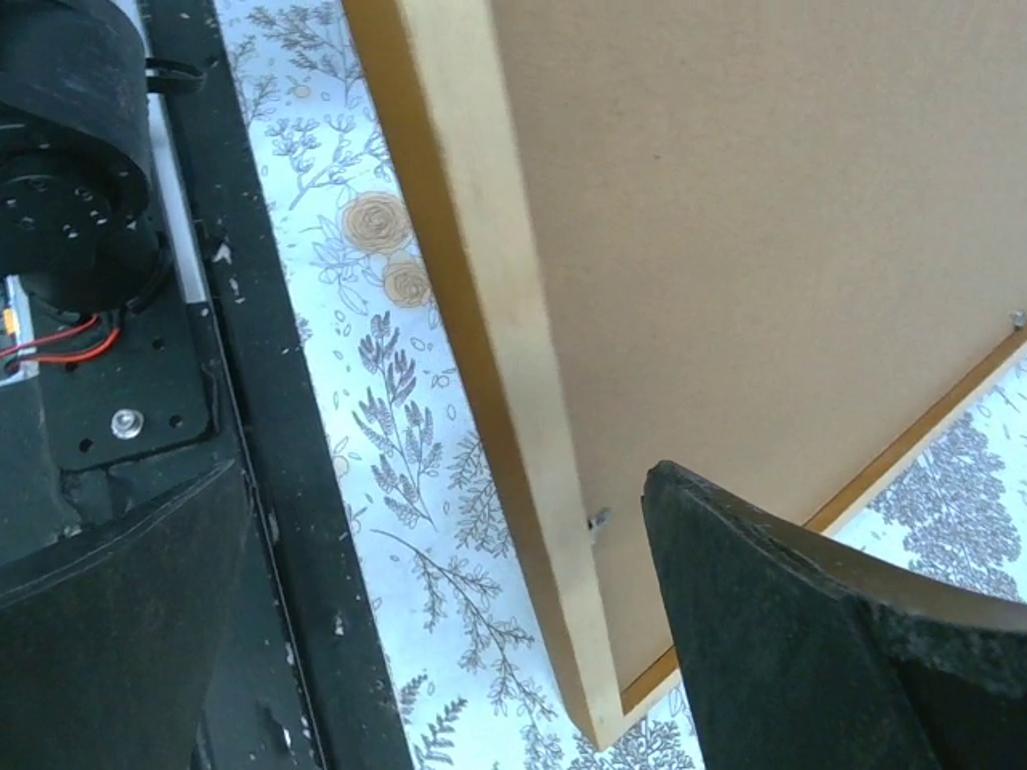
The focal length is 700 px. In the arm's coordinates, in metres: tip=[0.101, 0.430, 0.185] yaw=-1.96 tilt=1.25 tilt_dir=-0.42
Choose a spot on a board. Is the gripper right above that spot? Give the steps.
Board: at (758, 201)
Spot straight below the gripper: (407, 575)
Error right in the image ≈ 0.086 m
Error up in the image ≈ 0.080 m
Image right, in the arm's axes = (cos(yaw), sin(yaw)) = (cos(-1.96), sin(-1.96)) = (-0.379, -0.925)
Image up, in the arm's axes = (-sin(yaw), cos(yaw)) = (0.925, -0.379)
Move = error right × image right + error up × image up = 0.086 × (-0.379, -0.925) + 0.080 × (0.925, -0.379) = (0.041, -0.110) m
New position = tip + move = (0.101, 0.430) + (0.041, -0.110) = (0.142, 0.320) m
Length of the move = √(0.041² + (-0.110)²) = 0.117 m
Lined up (within 0.02 m)? 0.117 ≥ 0.02, so no
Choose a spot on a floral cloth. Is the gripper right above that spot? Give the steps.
Floral cloth: at (998, 514)
Spot straight below the gripper: (407, 575)
Error right in the image ≈ 0.307 m
Error up in the image ≈ 0.034 m
Image right, in the arm's axes = (cos(yaw), sin(yaw)) = (cos(-1.96), sin(-1.96)) = (-0.379, -0.925)
Image up, in the arm's axes = (-sin(yaw), cos(yaw)) = (0.925, -0.379)
Move = error right × image right + error up × image up = 0.307 × (-0.379, -0.925) + 0.034 × (0.925, -0.379) = (-0.085, -0.297) m
New position = tip + move = (0.101, 0.430) + (-0.085, -0.297) = (0.016, 0.133) m
Length of the move = √((-0.085)² + (-0.297)²) = 0.309 m
Lined up (within 0.02 m)? 0.309 ≥ 0.02, so no
